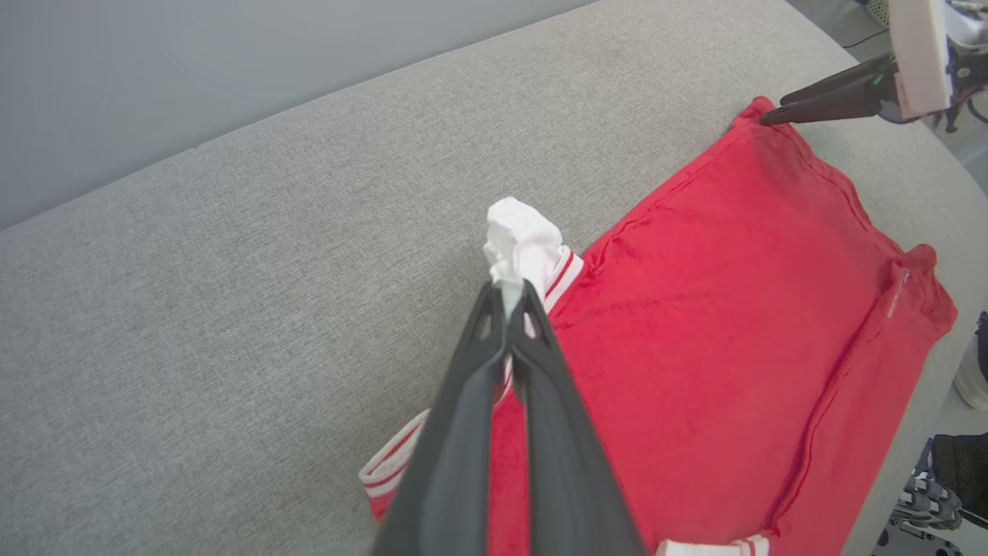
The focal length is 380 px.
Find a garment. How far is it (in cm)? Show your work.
Location: (749, 317)
Edge pixels: (607, 232), (874, 475)
Size in the image = √((874 − 607)² + (475 − 232)²) = 361 px
True size ≈ 24.8 cm
Distance = focal length × true size ÷ size in the image = 380 × 24.8 ÷ 361 = 26.1 cm
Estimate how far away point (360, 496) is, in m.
0.177
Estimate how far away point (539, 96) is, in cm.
30.7
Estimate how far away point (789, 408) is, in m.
0.240
